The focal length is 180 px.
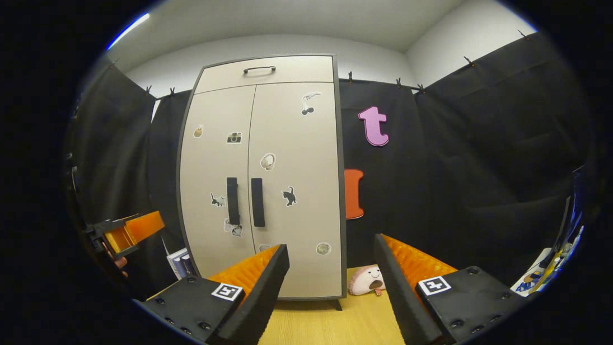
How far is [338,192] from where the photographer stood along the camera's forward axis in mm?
500

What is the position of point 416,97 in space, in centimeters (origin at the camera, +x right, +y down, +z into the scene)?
(79.1, -63.2, 102.6)

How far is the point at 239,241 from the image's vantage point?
20.03 inches

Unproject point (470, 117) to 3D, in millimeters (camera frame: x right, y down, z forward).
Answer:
(833, -319, 589)

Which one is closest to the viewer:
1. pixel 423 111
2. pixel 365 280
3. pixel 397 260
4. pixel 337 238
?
pixel 397 260

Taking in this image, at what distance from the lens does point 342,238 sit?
50.0cm

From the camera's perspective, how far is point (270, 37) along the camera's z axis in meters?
1.529

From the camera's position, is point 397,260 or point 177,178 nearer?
point 397,260

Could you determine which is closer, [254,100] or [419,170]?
[254,100]

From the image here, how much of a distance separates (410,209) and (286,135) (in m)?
0.920

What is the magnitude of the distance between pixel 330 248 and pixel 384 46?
2426mm

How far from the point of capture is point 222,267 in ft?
1.657

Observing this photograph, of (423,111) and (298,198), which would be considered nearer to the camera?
(298,198)

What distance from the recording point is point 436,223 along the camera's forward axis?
2.779 feet

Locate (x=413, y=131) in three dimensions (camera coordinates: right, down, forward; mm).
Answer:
(691, -303, 982)

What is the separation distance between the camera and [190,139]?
52.3 cm

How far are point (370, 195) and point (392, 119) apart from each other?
56.0 centimetres

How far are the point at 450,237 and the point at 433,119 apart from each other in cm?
83.4

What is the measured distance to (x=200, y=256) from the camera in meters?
0.500

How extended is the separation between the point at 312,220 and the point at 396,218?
0.713m

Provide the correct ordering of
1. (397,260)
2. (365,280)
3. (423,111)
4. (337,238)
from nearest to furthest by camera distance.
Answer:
(397,260) < (337,238) < (365,280) < (423,111)

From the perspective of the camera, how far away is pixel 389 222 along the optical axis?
958 mm

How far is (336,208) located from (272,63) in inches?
23.81
